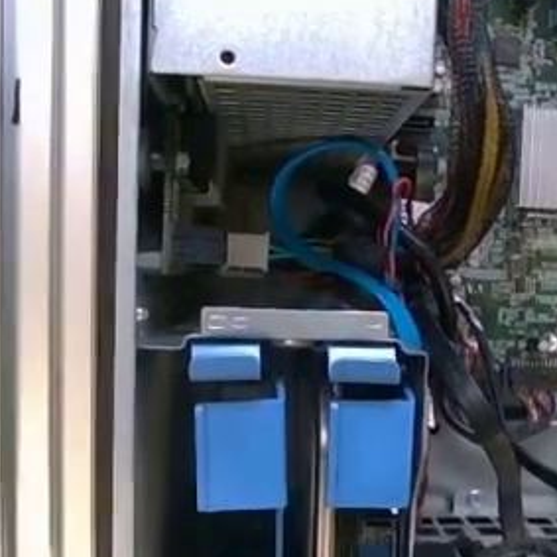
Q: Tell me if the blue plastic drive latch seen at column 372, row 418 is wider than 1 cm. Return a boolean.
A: true
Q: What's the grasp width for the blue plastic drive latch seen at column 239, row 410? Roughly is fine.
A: 2 cm wide.
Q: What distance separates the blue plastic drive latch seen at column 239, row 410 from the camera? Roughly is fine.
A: 18 cm from the camera.
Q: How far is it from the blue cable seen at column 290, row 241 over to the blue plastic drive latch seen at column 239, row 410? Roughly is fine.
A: ~8 cm
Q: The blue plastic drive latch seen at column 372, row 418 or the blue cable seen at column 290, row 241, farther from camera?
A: The blue cable is the farther one.
